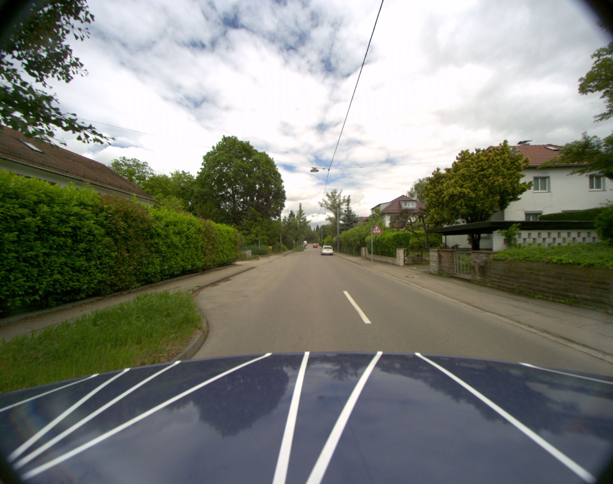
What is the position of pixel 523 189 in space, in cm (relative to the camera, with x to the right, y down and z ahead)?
(1314, -335, 1314)

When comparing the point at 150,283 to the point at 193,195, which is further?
the point at 193,195

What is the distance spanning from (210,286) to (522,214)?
20784 millimetres

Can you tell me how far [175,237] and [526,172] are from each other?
22.8 m

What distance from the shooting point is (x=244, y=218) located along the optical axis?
39.3 meters

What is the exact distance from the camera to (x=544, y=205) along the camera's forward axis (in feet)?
50.4

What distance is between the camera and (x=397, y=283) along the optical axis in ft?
31.3

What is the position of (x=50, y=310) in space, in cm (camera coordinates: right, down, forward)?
(-585, 149, 489)

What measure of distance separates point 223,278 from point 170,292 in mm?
3409

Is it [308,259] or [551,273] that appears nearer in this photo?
[551,273]

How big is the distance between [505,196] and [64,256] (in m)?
20.6

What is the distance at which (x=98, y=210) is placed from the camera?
6021 mm

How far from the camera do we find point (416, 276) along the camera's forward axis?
34.8 feet

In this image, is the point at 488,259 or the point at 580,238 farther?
the point at 580,238

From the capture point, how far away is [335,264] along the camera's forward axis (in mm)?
18319

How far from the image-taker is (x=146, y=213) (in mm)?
7981

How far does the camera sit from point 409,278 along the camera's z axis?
10280 millimetres

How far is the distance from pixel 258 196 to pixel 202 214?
1082cm

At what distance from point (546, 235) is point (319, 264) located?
514 inches

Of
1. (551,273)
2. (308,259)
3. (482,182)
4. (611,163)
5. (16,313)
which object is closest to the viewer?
(16,313)

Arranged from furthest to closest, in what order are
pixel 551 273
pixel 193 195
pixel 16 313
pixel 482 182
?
pixel 193 195 → pixel 482 182 → pixel 551 273 → pixel 16 313

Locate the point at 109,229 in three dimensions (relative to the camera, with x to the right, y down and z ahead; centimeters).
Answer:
(-568, -43, 616)

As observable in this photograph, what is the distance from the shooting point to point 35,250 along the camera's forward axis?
15.1 feet
